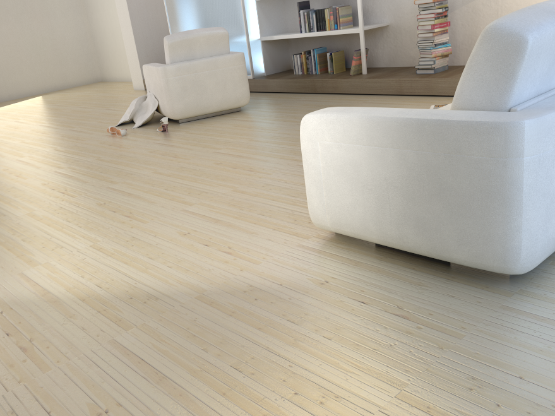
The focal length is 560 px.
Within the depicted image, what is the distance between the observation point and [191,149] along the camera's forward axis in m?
4.44

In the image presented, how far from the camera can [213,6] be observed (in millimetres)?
7038

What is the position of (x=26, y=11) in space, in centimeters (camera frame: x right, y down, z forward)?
(-464, -364, 1027)

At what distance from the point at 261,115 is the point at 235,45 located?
75.8 inches

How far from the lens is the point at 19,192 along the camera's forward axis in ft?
12.6

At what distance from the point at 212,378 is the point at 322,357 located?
32 cm

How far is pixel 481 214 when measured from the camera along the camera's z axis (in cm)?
178

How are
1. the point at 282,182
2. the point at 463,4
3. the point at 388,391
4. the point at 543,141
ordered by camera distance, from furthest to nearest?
1. the point at 463,4
2. the point at 282,182
3. the point at 543,141
4. the point at 388,391

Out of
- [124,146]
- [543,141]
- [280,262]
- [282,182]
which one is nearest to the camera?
[543,141]

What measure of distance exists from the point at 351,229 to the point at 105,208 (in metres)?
1.67

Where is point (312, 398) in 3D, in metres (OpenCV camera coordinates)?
(0.09, 0.50, 1.47)

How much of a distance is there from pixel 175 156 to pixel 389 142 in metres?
2.60

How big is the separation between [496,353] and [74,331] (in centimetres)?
138

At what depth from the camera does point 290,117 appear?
513cm

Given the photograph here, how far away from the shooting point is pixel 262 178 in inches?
135

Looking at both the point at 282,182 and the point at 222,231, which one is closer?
the point at 222,231

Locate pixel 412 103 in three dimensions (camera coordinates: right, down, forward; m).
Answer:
(1.19, -0.93, 5.01)

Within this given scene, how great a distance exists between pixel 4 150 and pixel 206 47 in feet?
7.39

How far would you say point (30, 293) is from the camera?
7.49ft

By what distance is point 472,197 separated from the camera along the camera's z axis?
1784 mm

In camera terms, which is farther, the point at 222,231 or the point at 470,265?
the point at 222,231

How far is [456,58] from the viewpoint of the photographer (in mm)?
5648
